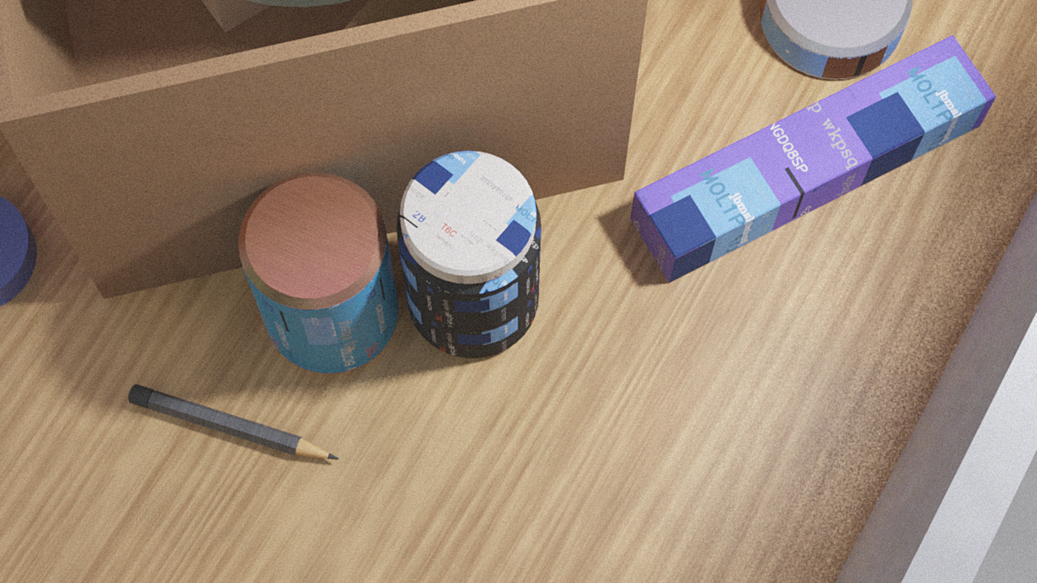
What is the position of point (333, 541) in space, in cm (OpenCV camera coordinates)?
(-9.8, 13.2, 94.7)

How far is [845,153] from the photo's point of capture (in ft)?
3.234

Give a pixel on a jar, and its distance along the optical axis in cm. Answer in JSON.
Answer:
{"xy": [470, 254], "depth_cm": 87.1}

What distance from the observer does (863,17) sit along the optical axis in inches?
40.17

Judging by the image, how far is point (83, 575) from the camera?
940mm

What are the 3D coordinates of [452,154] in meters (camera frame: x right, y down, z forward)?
(-0.033, -0.068, 0.891)

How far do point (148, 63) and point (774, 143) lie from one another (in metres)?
0.366

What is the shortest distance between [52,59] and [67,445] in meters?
0.207

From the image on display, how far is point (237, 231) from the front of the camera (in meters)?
0.957

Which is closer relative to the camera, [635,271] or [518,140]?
[518,140]

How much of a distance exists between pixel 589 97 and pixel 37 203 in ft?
1.084

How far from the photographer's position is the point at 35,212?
3.328 ft

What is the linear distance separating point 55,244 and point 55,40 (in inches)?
4.53

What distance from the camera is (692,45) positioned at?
3.456ft

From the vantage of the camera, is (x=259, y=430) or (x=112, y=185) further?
(x=259, y=430)

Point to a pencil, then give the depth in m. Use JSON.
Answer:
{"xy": [224, 422], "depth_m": 0.960}

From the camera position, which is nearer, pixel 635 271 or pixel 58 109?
pixel 58 109

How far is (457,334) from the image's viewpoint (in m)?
0.943

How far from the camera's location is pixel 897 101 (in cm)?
99.7
